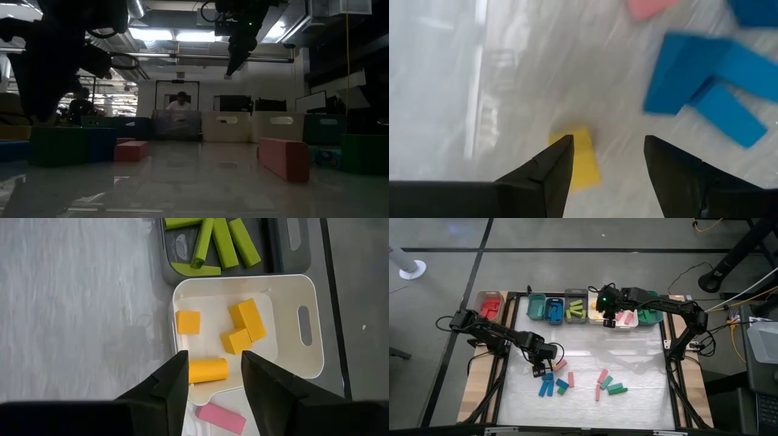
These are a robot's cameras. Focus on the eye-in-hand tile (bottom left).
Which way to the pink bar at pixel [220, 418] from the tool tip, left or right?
Right
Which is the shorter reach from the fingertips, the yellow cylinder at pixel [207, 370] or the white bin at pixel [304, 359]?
The yellow cylinder
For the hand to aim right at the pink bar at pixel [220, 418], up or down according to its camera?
Down
